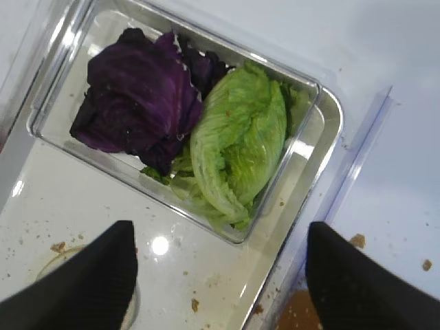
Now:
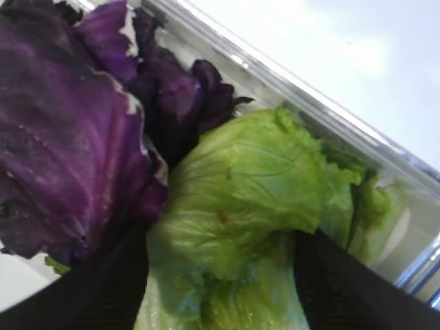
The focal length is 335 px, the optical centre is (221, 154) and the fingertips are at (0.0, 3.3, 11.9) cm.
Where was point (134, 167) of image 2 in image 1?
[188, 92]
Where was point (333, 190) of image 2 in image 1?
[273, 92]
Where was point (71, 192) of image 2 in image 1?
[162, 108]
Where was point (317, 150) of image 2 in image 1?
[265, 76]
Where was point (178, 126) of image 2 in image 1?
[203, 80]
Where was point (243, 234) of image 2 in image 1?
[238, 119]
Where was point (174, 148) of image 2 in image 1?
[202, 89]
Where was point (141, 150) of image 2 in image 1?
[190, 85]
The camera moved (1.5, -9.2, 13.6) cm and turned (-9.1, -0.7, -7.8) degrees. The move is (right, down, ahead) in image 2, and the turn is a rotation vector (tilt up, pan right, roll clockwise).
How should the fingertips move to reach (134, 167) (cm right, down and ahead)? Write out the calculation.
In image 1: (188, 92)
Lens distortion: small
Corrected for the turn = (188, 92) rotated by (9.1, 0.7, 7.8) degrees = (204, 31)
Parallax in y = 31 - 167 = -136 px
Pixels from centre = 31 - 154 = -123 px
Depth = (focal length · move down - pixels from centre · move ahead) / parallax = (335 · (-9.2) - (-123) · 13.6) / (-136) = (-3082 - (-1672.8)) / (-136) = -1409.2 / (-136) = 10.4 cm
Right of the camera = (x - centre x) · depth / focal length = (134 - 221) · 10.4 / 335 = -2.7 cm
Down from the camera = (y - centre y) · depth / focal length = (167 - 154) · 10.4 / 335 = 0.4 cm
From the fingertips = (right, down, depth) - fingertips = (-2.7, 0.4, 10.4) - (0.0, 3.3, 11.9) = (-2.7, -2.9, -1.5) cm
Would the fingertips close on that exact spot? no
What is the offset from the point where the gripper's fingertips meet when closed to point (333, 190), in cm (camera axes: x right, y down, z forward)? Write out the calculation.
In image 1: (273, 92)
Lens distortion: small
Corrected for the turn = (273, 92) rotated by (9.1, 0.7, 7.8) degrees = (291, 43)
Parallax in y = 43 - 190 = -147 px
Pixels from centre = 43 - 154 = -111 px
Depth = (focal length · move down - pixels from centre · move ahead) / parallax = (335 · (-9.2) - (-111) · 13.6) / (-147) = (-3082 - (-1509.6)) / (-147) = -1572.4 / (-147) = 10.7 cm
Right of the camera = (x - centre x) · depth / focal length = (333 - 221) · 10.7 / 335 = 3.6 cm
Down from the camera = (y - centre y) · depth / focal length = (190 - 154) · 10.7 / 335 = 1.1 cm
From the fingertips = (right, down, depth) - fingertips = (3.6, 1.1, 10.7) - (0.0, 3.3, 11.9) = (3.6, -2.2, -1.2) cm
Would the fingertips close on that exact spot? no
